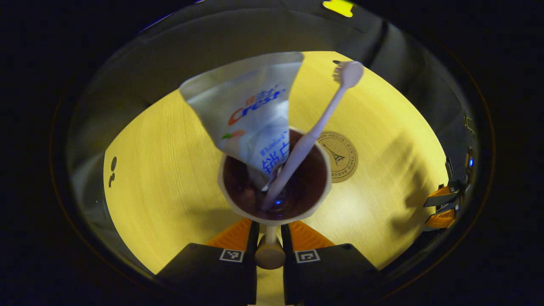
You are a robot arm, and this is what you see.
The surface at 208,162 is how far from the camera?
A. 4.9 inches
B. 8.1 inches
B
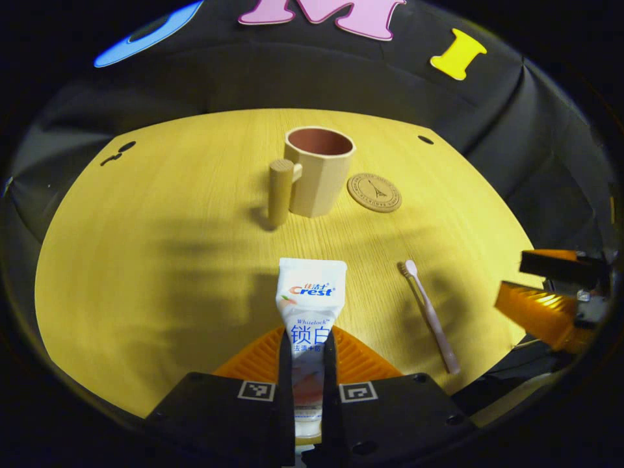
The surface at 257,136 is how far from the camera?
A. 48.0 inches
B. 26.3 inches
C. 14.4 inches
C
